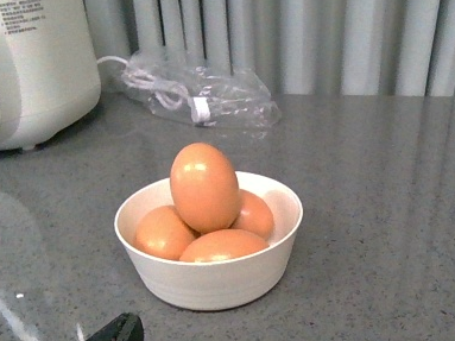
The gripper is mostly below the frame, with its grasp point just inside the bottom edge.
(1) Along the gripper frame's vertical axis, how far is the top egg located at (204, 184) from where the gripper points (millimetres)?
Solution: 54 mm down
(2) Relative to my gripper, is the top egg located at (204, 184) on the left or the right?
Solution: left
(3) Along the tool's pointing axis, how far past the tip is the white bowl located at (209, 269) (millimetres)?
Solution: 137 mm
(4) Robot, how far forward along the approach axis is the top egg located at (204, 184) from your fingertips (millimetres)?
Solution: 184 mm
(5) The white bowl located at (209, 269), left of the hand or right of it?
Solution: left
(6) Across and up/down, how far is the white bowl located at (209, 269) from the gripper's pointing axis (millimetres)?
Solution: 52 mm left, 83 mm down
